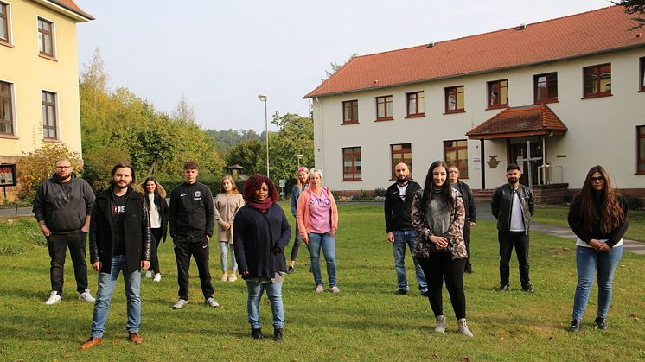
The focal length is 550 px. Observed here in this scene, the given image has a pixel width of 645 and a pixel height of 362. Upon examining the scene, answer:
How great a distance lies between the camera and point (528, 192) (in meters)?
8.33

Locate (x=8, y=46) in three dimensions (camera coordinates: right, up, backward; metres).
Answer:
(-12.32, 5.29, -21.39)

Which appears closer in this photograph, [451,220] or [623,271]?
[451,220]

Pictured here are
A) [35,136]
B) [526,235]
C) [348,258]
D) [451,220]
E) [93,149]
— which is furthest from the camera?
[93,149]

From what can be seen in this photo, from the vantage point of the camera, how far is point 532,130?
25391mm

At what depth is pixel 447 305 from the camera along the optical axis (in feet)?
23.2

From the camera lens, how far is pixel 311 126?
61.0 metres

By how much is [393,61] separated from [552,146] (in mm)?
12391

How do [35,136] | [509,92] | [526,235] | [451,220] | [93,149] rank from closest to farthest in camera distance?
[451,220] < [526,235] < [35,136] < [509,92] < [93,149]

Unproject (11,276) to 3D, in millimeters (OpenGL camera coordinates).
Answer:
(-5294, -1635, -9297)

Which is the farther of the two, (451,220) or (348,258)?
(348,258)

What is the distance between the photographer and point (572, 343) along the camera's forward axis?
5535 mm

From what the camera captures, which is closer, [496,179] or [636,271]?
[636,271]

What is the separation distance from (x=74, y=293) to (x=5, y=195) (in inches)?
557

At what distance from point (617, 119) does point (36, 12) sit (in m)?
26.2

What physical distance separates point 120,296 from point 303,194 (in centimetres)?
302

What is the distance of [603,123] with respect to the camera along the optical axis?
2567 centimetres

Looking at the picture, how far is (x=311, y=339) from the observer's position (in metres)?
5.77

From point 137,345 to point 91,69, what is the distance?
58392 mm

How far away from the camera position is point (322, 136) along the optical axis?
36.7 meters

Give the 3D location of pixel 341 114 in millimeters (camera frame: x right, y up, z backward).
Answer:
(1273, 4357, -35719)

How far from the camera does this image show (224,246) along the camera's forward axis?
8.96 metres

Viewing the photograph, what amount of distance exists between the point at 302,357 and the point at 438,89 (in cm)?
2807
